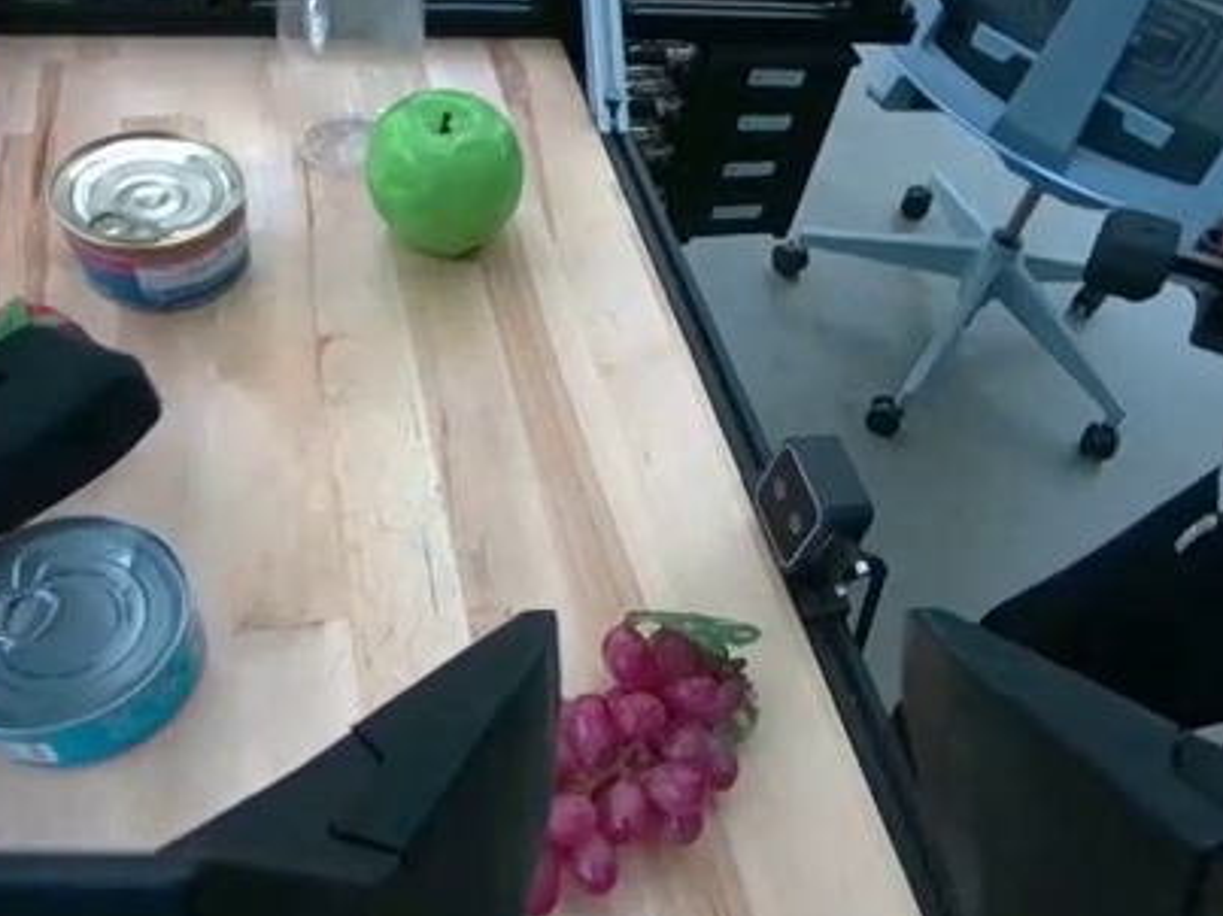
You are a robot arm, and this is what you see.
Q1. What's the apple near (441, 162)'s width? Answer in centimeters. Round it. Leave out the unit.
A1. 8

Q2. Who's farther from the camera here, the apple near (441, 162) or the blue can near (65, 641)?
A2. apple

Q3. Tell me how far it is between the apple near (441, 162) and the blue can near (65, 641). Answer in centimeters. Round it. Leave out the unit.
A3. 27

